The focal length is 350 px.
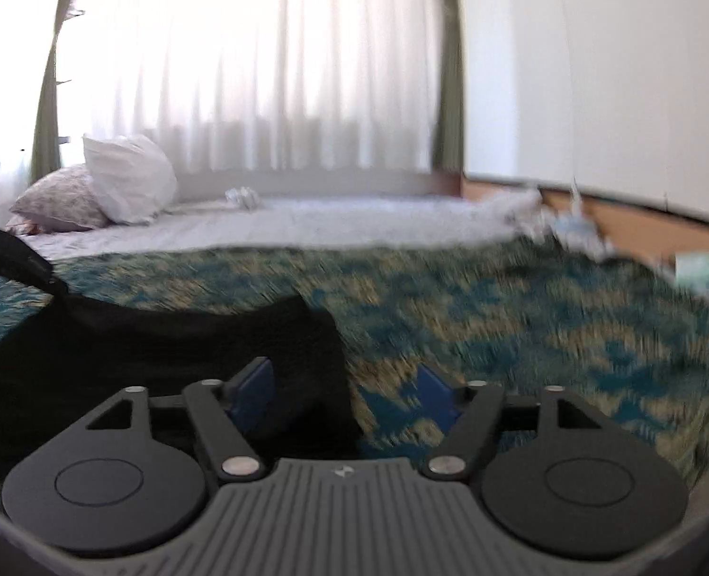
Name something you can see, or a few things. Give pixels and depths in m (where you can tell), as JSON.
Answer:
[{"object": "black pants", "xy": [160, 352]}, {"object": "blanket", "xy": [539, 337], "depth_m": 0.312}]

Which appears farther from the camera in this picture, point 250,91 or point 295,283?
point 250,91

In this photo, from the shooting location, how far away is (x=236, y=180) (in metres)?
1.60

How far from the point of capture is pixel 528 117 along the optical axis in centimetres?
111.9

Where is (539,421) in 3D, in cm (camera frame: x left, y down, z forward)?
(-4.3, 3.1, 7.1)

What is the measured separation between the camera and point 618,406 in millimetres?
194

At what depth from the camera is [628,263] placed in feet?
1.64

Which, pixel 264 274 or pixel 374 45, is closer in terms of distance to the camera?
pixel 264 274

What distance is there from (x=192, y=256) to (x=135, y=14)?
1778 millimetres

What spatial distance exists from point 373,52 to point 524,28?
0.81m

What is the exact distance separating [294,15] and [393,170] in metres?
1.00

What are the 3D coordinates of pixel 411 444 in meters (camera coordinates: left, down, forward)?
(-0.033, 0.090, 0.189)

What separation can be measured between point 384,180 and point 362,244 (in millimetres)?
1148

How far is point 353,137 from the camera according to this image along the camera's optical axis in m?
1.67

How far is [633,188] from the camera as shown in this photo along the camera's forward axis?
732mm

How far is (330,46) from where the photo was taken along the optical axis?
58.55 inches

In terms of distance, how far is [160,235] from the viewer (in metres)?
0.79

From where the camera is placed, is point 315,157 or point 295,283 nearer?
point 295,283
